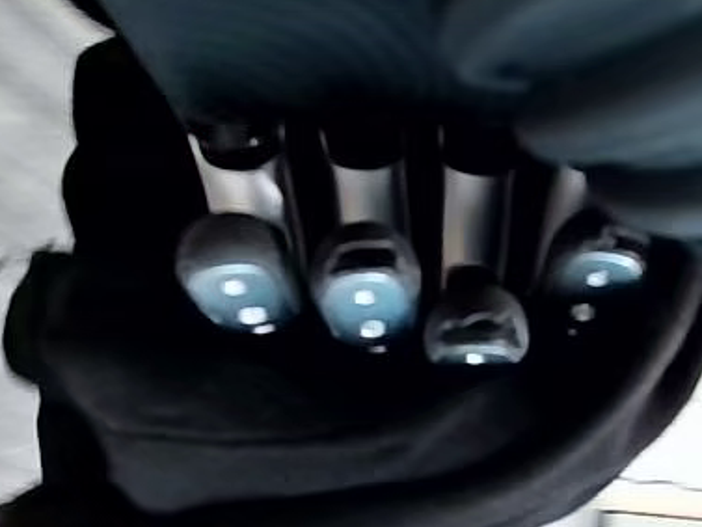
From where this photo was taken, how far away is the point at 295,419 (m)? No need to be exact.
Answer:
0.08 metres
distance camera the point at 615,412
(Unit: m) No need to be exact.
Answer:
0.08 metres
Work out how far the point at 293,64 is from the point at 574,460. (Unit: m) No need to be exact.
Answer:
0.07 metres
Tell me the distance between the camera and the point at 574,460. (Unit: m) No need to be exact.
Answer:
0.08 metres
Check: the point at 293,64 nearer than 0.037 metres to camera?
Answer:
no
